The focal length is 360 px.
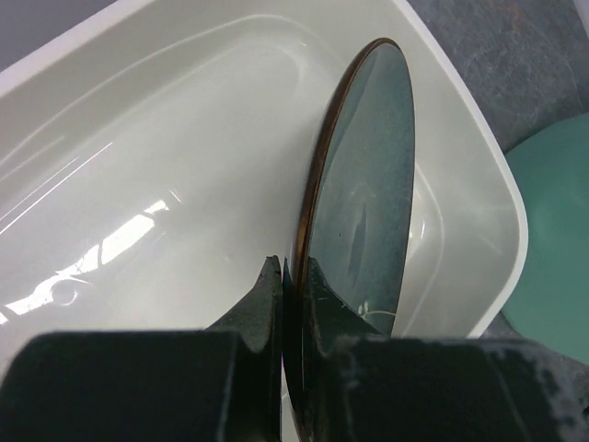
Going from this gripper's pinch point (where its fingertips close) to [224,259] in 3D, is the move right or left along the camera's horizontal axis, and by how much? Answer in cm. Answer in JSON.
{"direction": "left", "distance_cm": 5.3}

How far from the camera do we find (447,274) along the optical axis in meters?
0.304

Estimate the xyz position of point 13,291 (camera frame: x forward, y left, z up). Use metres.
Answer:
(0.221, 0.178, -0.043)

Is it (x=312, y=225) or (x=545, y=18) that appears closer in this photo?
(x=312, y=225)

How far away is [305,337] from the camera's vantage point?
9.8cm

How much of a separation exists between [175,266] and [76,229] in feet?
0.218

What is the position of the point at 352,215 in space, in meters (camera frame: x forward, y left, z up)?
(0.189, -0.027, 0.003)

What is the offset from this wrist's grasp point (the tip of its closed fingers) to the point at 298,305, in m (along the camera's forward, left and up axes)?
(-0.044, -0.002, -0.005)

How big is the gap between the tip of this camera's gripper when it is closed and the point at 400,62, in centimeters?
12.5

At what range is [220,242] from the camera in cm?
26.1

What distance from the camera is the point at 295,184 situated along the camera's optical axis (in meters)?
0.276

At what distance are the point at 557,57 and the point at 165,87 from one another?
0.383 m

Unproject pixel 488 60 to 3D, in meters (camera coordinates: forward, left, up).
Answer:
(0.339, -0.179, 0.153)

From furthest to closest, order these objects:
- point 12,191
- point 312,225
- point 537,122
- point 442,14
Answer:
1. point 537,122
2. point 442,14
3. point 12,191
4. point 312,225

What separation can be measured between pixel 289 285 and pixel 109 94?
200mm

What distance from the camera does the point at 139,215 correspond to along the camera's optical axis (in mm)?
244

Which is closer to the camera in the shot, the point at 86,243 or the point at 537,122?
the point at 86,243

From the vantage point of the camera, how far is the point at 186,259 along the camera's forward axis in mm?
254

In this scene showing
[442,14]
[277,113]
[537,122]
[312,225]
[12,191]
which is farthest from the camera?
[537,122]

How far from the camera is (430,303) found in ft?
1.006

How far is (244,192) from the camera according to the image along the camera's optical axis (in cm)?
26.6

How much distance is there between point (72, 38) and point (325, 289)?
0.186 m

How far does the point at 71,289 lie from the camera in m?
0.232

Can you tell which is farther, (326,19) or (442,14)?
(442,14)

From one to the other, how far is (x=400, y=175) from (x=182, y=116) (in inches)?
6.17

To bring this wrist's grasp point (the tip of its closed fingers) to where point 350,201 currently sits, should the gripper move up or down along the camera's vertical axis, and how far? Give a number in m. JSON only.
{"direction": "up", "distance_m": 0.030}

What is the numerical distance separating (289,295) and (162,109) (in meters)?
0.195
